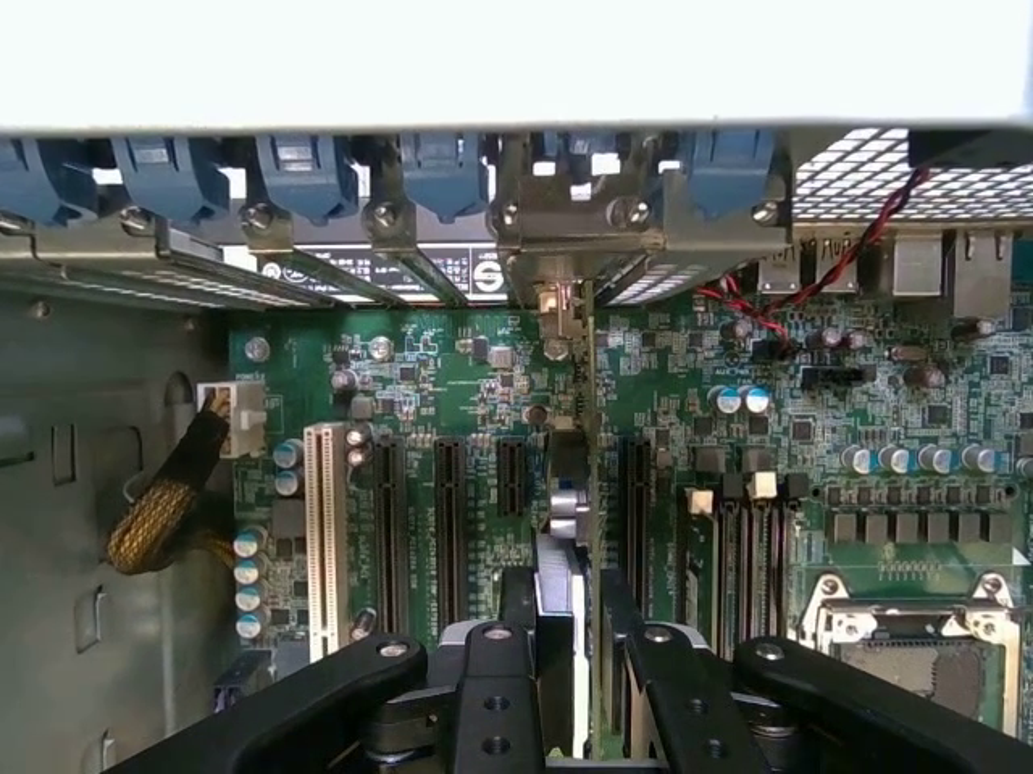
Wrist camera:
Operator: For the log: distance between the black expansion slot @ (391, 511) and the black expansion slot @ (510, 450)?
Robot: It's about 45 mm.
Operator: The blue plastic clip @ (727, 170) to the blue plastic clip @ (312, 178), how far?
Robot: They're about 58 mm apart.
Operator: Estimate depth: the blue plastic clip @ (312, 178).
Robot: Close to 89 mm.
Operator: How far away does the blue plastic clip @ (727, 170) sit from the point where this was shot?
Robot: Around 89 mm.
